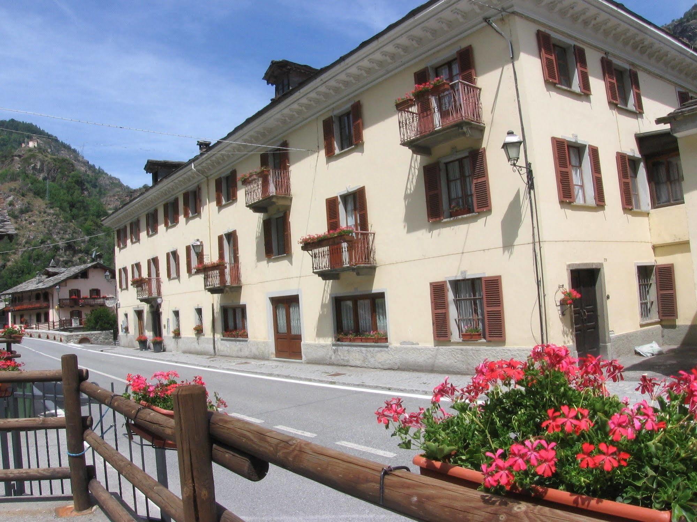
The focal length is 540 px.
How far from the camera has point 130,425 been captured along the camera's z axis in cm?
491

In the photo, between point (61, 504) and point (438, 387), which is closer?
point (438, 387)

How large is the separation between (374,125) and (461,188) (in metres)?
3.69

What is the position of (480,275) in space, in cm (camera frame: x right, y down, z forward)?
(318, 36, 1312)

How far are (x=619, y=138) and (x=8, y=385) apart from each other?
15043 mm

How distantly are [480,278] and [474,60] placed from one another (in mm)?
5331

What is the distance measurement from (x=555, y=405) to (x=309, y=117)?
669 inches

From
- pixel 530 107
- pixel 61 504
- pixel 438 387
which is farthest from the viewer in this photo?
pixel 530 107

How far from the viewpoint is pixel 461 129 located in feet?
41.6

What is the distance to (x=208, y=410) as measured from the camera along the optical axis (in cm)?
260

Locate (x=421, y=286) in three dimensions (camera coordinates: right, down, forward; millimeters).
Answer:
(1961, 682, 14562)

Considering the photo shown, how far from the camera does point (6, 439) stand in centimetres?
548

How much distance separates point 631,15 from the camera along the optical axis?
14398 millimetres

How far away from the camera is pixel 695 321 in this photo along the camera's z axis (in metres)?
14.7

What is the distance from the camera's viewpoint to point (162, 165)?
3191 cm

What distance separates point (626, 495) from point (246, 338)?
21.5 metres

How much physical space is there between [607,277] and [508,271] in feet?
9.55

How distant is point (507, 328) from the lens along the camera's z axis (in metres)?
12.6

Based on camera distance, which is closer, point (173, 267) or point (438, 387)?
point (438, 387)

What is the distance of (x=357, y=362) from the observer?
1655 cm

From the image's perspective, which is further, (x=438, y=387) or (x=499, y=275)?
(x=499, y=275)

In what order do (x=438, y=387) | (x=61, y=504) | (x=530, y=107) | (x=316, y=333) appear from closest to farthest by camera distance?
(x=438, y=387) → (x=61, y=504) → (x=530, y=107) → (x=316, y=333)

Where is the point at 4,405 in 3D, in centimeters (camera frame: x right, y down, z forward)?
(-394, 166, 623)
